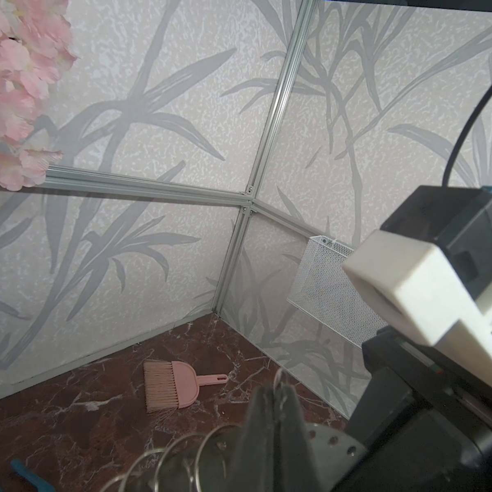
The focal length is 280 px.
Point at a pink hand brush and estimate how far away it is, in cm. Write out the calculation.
Pixel: (173, 383)
Opposite edges: (145, 386), (227, 380)
Size in the image = √((227 − 145)² + (386 − 380)²) = 82 px
Physical size ≈ 19.1 cm
Depth = focal length × physical size ÷ size in the image = 280 × 19.1 ÷ 82 = 65.2 cm
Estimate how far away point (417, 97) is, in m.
0.672
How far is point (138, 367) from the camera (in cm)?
64.3
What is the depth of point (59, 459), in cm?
43.9
